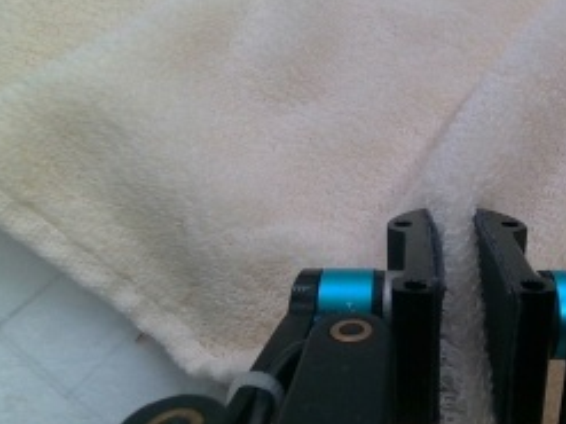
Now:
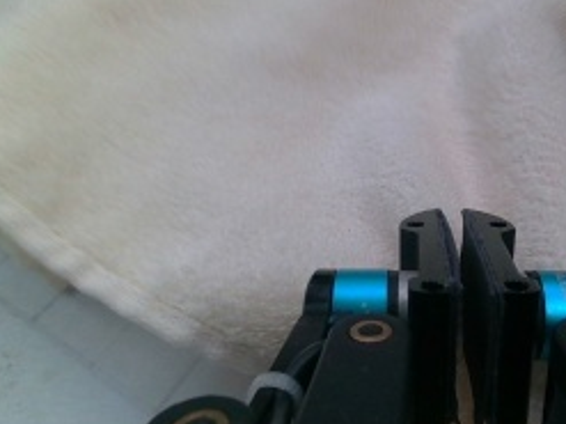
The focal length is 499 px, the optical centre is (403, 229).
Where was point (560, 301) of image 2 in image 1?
moved
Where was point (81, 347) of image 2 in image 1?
[56, 368]
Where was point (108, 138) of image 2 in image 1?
[108, 108]
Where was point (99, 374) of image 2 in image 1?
[78, 406]
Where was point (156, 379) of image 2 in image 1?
hidden
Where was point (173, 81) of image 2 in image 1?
[189, 48]
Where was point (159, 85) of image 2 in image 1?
[172, 51]
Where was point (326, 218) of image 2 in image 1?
[364, 236]
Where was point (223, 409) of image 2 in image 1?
on the gripper
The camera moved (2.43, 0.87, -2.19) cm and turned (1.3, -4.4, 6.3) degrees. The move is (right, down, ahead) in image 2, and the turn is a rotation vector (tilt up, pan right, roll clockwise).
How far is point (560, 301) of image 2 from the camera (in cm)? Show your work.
Same point in image 1: it moved, so can't triangulate
Depth ~ 8.3 cm
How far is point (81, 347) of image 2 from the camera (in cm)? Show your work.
Same point in image 1: (56, 368)
Lens distortion: small
With the camera's turn undone = (56, 368) rotated by (-1.3, 4.4, -6.3) degrees = (125, 407)
Disparity in y = 407 - 347 = 60 px
Pixels from centre = 407 - 229 = 178 px
Depth = (focal length * move down - pixels from centre * move ahead) / disparity = (499 * 0.87 - 178 * (-2.19)) / 60 = (434.13 - (-389.82)) / 60 = 823.95 / 60 = 13.7 cm
